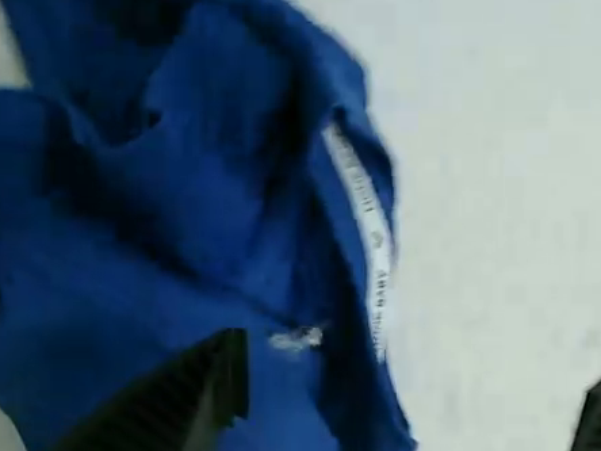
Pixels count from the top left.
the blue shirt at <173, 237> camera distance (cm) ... 20.9
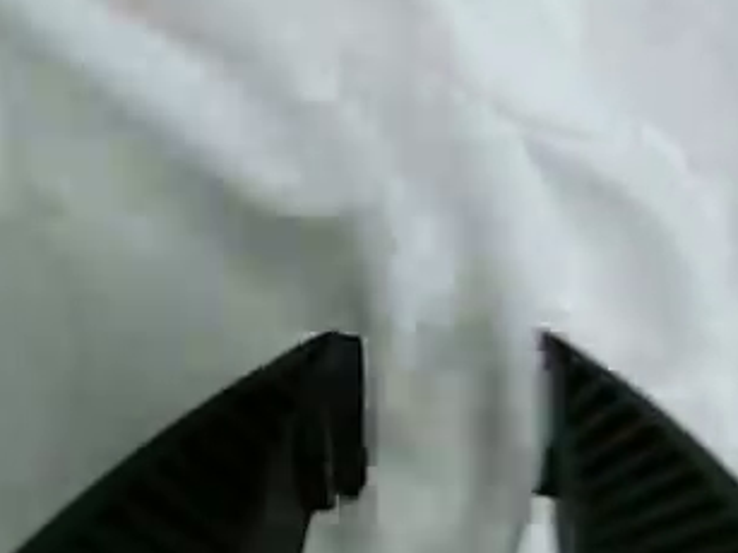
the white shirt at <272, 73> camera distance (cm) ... 15.1
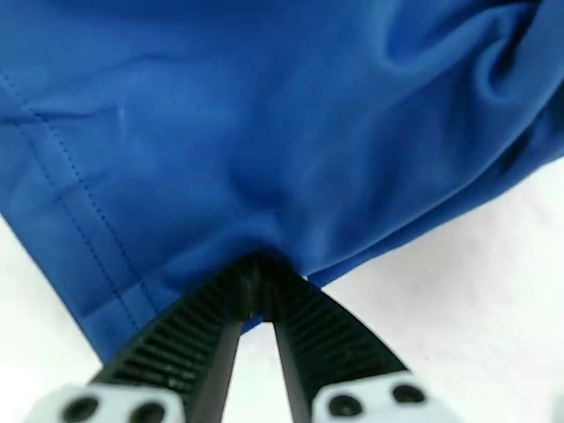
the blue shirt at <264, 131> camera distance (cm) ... 12.5
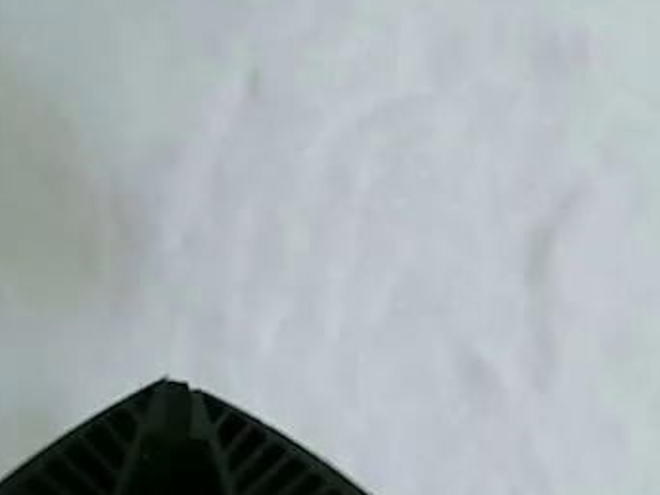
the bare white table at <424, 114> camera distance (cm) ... 15.0
